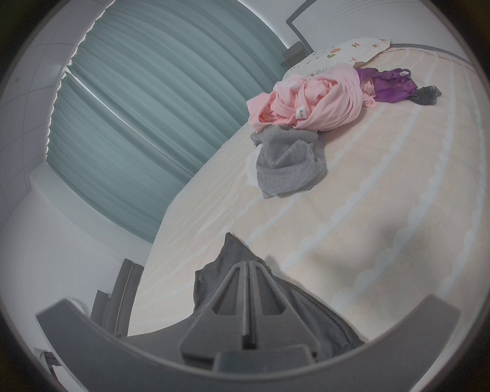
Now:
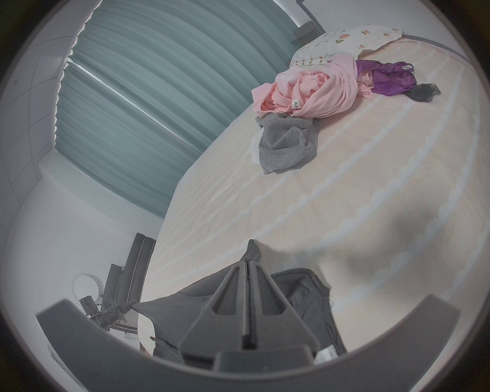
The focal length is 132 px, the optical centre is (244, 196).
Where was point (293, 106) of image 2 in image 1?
[298, 116]
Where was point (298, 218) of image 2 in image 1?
[317, 255]
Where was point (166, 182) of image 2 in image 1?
[155, 206]
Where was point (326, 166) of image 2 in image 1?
[343, 185]
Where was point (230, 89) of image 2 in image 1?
[222, 112]
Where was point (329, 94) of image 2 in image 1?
[338, 101]
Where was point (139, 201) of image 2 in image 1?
[128, 225]
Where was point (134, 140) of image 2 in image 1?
[124, 161]
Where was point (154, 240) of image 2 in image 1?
[142, 267]
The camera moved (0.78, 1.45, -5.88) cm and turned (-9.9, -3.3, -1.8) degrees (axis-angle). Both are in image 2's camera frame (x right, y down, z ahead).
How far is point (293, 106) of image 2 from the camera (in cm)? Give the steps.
In image 1: (298, 116)
Lens distortion: too large to triangulate
Depth ≈ 21.3 cm
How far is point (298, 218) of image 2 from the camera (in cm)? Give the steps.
In image 1: (317, 255)
Lens distortion: too large to triangulate
Depth ≈ 20.3 cm
